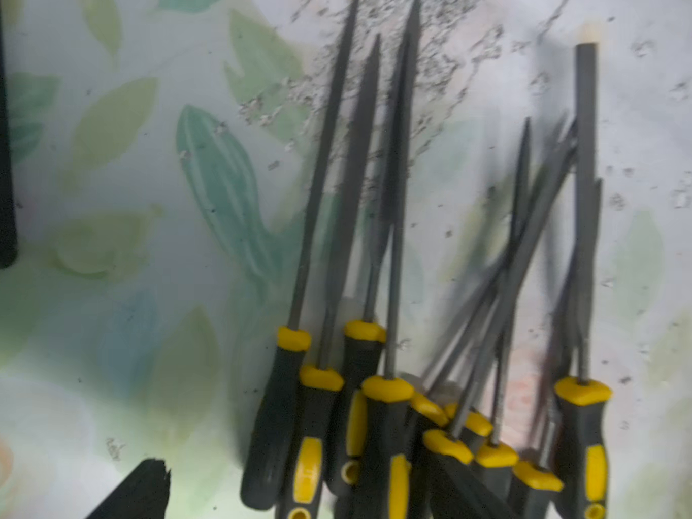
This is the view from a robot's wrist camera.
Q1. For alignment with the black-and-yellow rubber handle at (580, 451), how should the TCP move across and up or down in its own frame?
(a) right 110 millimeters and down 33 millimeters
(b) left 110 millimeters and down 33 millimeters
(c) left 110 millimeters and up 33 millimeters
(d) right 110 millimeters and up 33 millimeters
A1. a

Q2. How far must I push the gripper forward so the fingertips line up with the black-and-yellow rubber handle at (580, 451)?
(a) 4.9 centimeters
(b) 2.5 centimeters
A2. b

